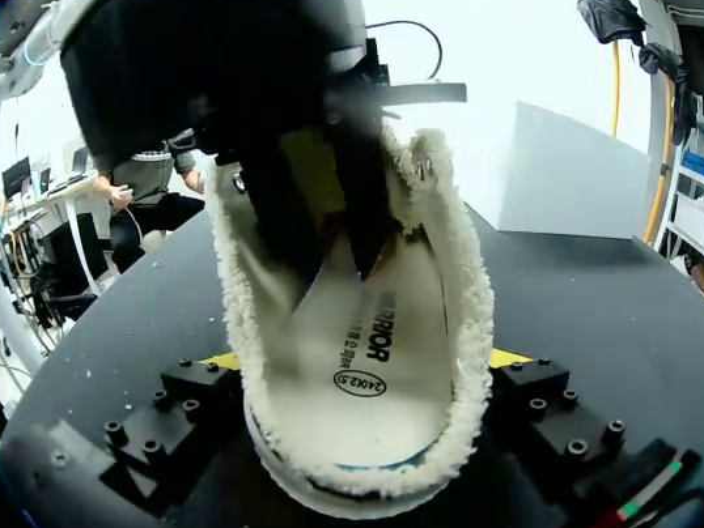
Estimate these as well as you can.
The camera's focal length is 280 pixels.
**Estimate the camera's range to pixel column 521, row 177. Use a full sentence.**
In this image, the depth of pixel column 521, row 177 is roughly 23.5 centimetres.

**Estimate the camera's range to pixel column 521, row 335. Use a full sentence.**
In this image, the depth of pixel column 521, row 335 is roughly 13.5 centimetres.

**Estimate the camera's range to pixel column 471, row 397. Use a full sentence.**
In this image, the depth of pixel column 471, row 397 is roughly 6.6 centimetres.

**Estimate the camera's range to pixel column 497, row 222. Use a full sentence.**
In this image, the depth of pixel column 497, row 222 is roughly 26.4 centimetres.

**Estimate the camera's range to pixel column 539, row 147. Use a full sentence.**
In this image, the depth of pixel column 539, row 147 is roughly 21.5 centimetres.

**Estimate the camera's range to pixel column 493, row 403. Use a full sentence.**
In this image, the depth of pixel column 493, row 403 is roughly 7.2 centimetres.

